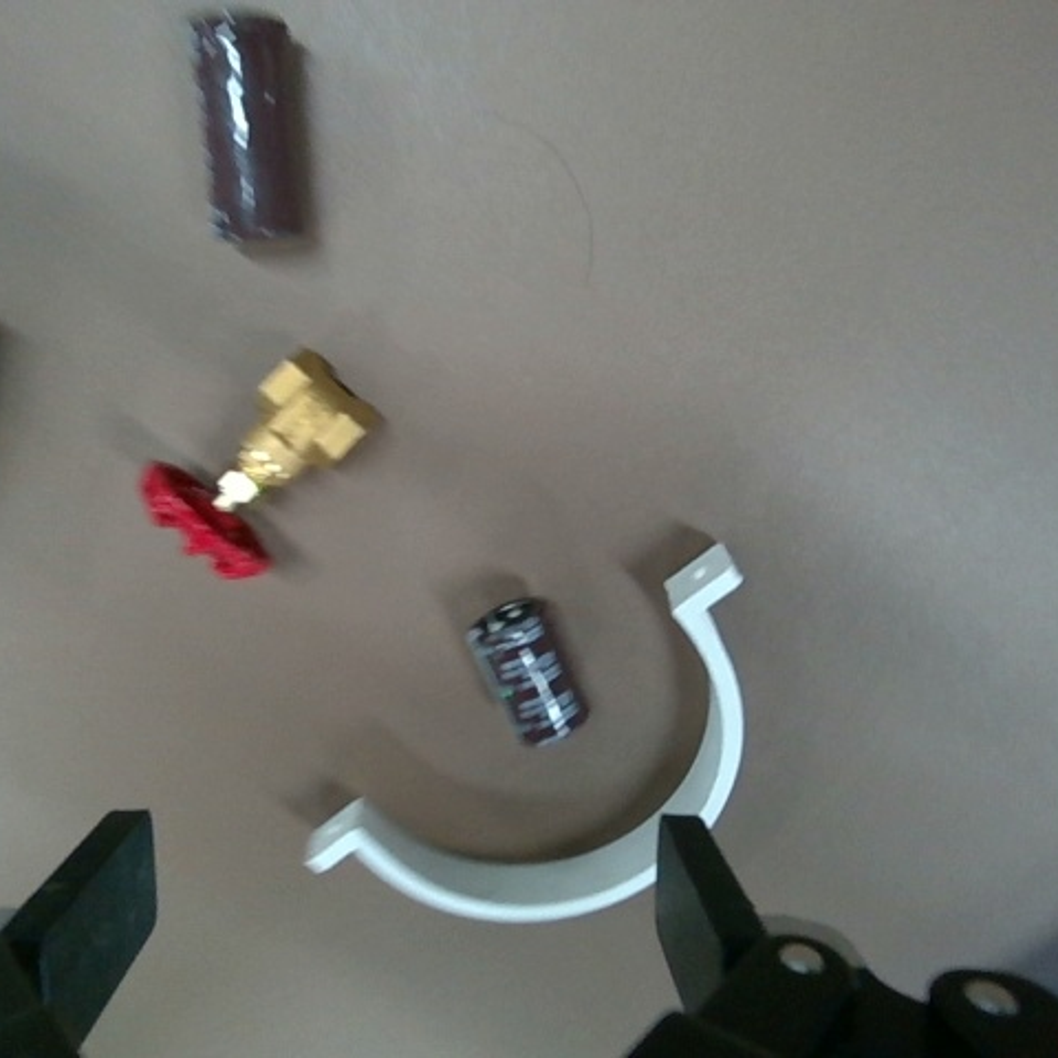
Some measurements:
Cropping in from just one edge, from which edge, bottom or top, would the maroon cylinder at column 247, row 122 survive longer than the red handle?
bottom
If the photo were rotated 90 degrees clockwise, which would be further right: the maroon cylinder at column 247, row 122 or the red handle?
the maroon cylinder
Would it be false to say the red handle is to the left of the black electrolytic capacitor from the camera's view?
no
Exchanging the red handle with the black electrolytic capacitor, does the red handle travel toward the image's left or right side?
right
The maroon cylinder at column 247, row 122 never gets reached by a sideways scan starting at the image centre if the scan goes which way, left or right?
right
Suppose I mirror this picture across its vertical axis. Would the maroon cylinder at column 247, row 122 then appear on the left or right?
right
